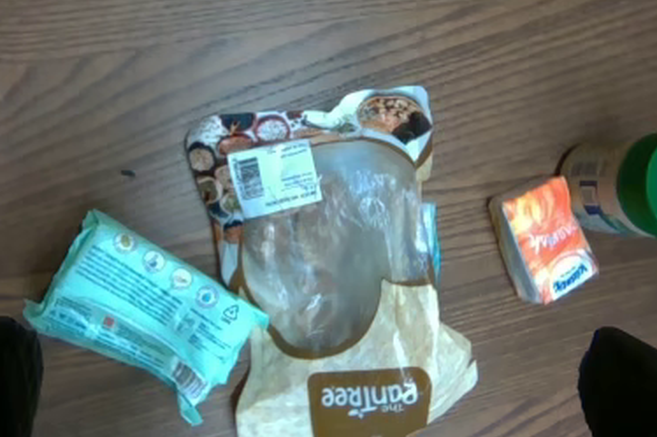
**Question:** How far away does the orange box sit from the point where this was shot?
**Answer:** ~15.0 inches

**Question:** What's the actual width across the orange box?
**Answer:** ~2.2 inches

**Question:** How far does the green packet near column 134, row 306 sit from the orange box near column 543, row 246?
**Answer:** ~10.4 inches

